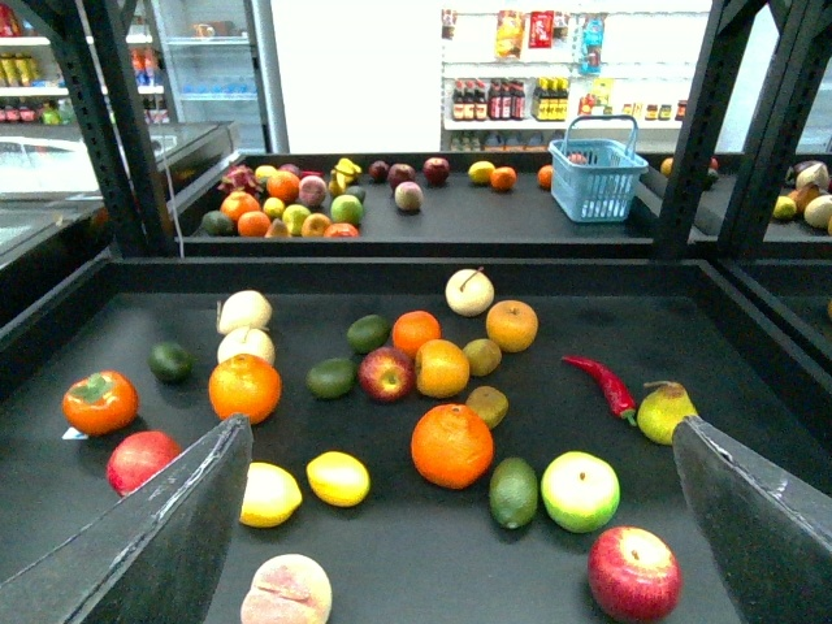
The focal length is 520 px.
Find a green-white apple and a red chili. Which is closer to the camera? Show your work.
Green-white apple: pixel (579, 484), depth ≈ 54.5 cm
Red chili: pixel (622, 403), depth ≈ 70.8 cm
Depths: 54.5 < 70.8
Closer to the camera: green-white apple
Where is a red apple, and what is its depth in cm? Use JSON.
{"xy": [143, 454], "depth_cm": 57.7}
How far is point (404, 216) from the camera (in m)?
1.391
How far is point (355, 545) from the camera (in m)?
0.559
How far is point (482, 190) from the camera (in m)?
1.554
